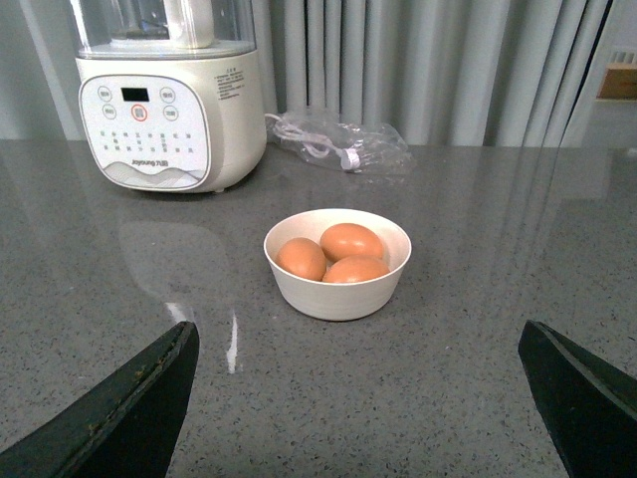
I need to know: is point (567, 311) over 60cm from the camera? no
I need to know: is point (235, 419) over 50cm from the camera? no
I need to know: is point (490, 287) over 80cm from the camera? no
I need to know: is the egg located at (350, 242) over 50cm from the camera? no
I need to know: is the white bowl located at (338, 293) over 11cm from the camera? yes
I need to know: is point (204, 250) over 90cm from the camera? no
